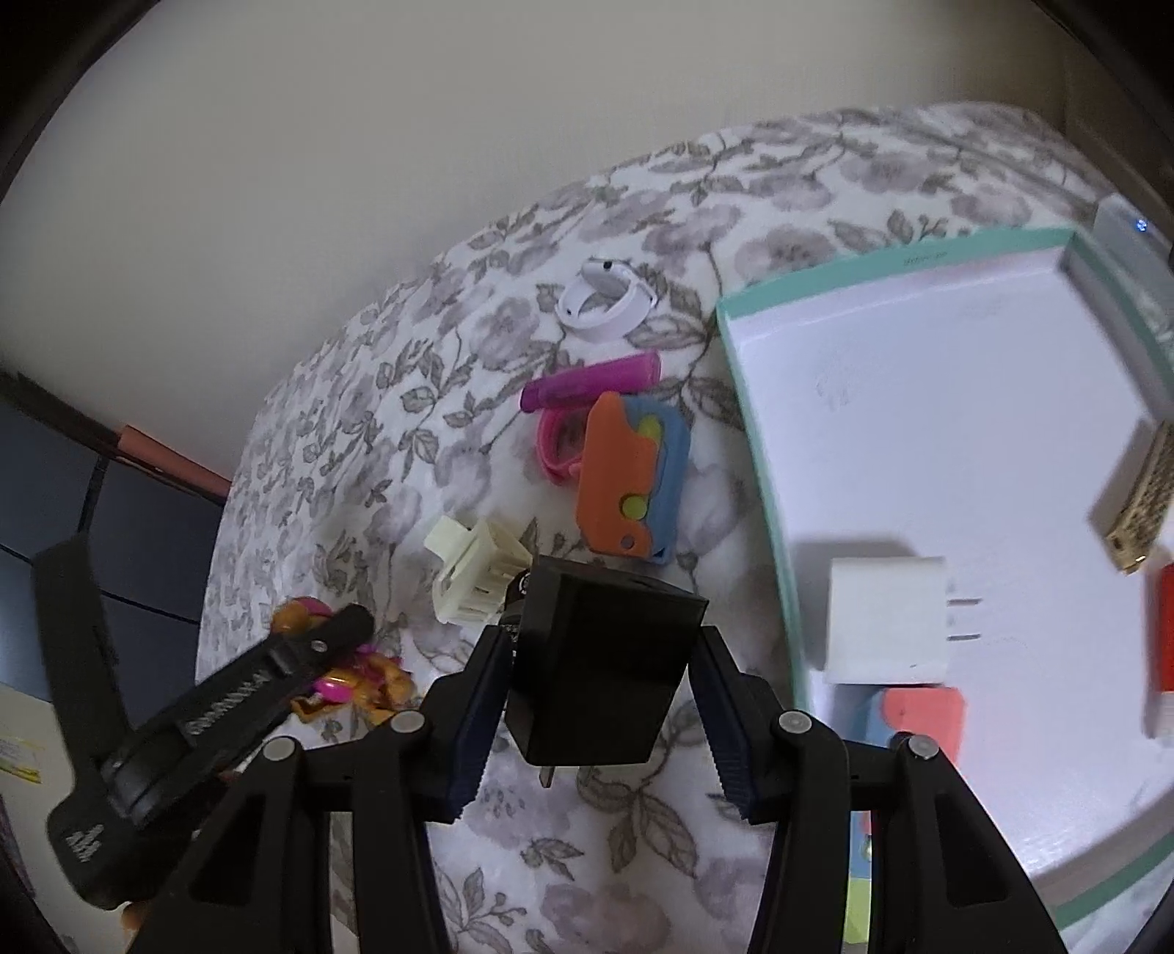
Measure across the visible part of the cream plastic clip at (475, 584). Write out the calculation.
True size ≈ 5.5 cm
Edge pixels: (473, 625), (479, 519)
Apparent size = sqrt((479 - 473)^2 + (625 - 519)^2) = 106 px
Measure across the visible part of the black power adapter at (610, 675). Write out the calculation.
True size ≈ 4.3 cm
Edge pixels: (514, 654), (677, 690)
Apparent size = sqrt((677 - 514)^2 + (690 - 654)^2) = 167 px
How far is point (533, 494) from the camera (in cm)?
24.4
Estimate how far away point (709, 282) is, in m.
0.232
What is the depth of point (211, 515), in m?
1.186
